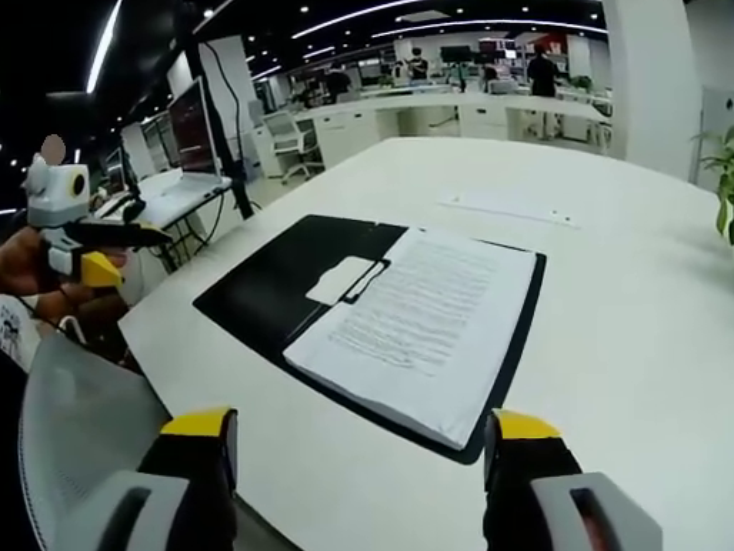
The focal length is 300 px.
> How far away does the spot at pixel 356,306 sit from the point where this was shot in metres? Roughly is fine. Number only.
0.37
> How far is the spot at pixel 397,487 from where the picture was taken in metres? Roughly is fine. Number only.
0.20
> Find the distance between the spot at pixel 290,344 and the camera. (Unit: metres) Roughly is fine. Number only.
0.35
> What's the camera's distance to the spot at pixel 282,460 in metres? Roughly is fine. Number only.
0.23
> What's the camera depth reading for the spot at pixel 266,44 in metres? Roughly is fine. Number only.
4.18
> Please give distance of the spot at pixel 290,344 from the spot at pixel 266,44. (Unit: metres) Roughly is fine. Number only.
6.09
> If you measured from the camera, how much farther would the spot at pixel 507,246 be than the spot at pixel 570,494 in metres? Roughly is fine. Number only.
0.39
